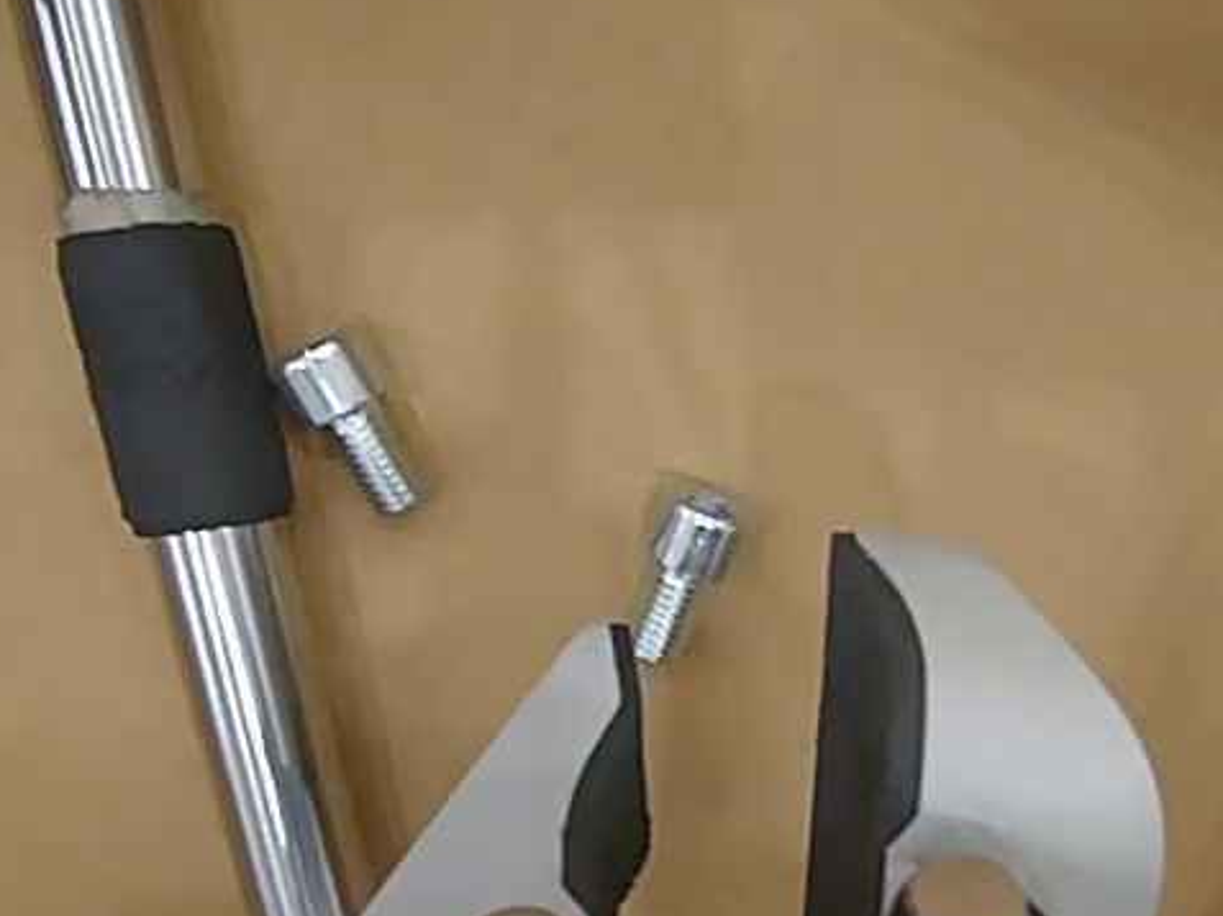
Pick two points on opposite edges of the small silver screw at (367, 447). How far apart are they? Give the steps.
Actual span ≈ 2.2 cm
Opposite edges: (305, 344), (406, 511)
Span in the image = √((406 - 305)² + (511 - 344)²) = 195 px
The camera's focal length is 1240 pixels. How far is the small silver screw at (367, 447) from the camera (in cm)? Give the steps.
Distance from the camera = focal length · actual span / span in the image = 1240 · 2.2 / 195 = 14.0 cm
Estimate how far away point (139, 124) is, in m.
0.129
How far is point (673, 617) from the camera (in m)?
0.154
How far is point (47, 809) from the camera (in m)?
0.160
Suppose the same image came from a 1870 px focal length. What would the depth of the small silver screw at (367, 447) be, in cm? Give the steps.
Distance from the camera = focal length · actual span / span in the image = 1870 · 2.2 / 195 = 21.1 cm
